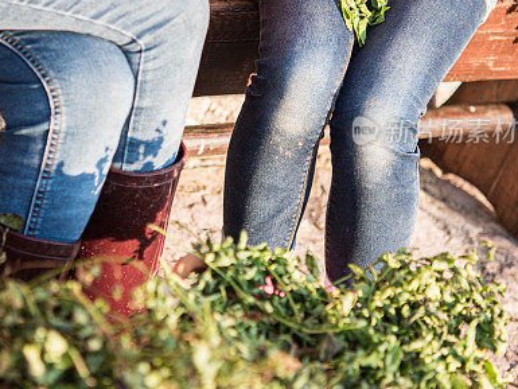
The brown leather boot at (127, 234) is at a depth of 5.4 feet.
